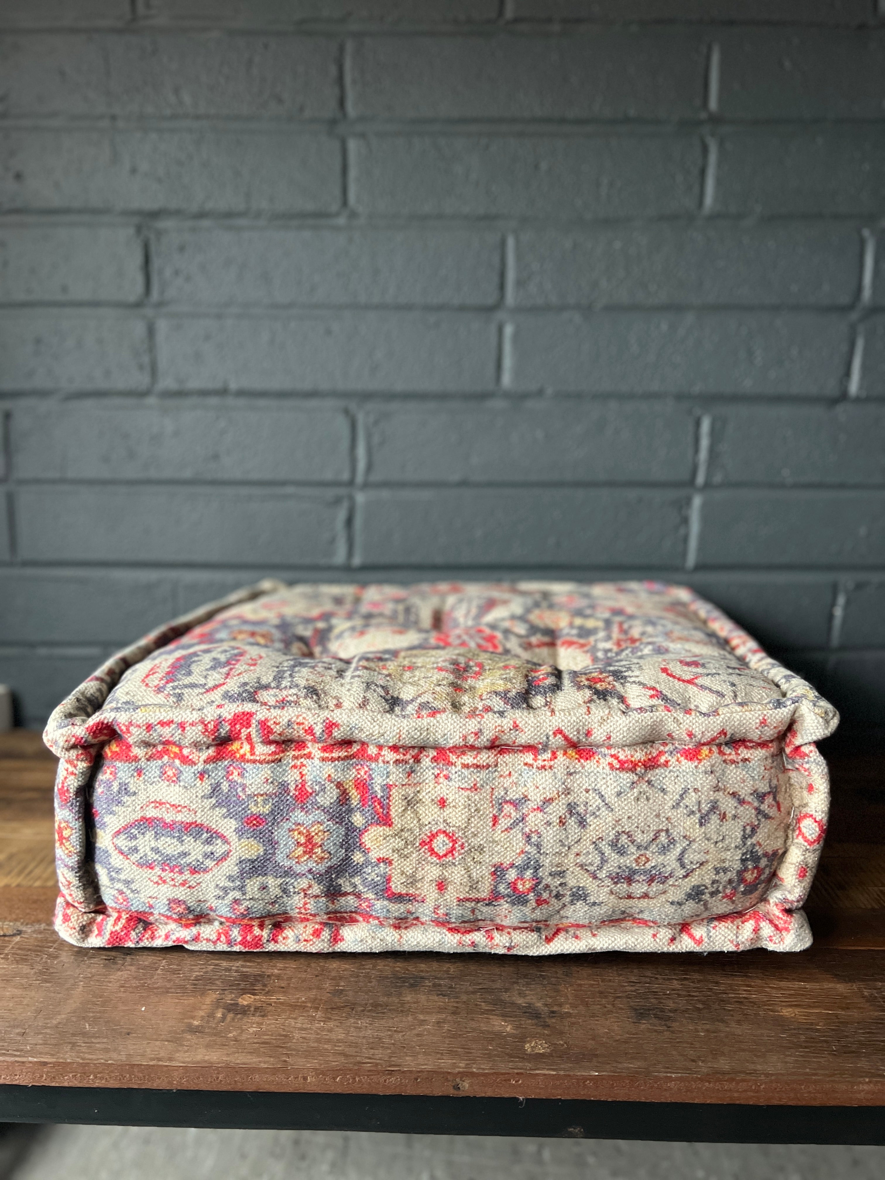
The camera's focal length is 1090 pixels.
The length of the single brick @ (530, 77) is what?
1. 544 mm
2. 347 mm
2
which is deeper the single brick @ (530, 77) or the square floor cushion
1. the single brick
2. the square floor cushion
1
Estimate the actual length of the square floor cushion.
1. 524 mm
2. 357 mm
1
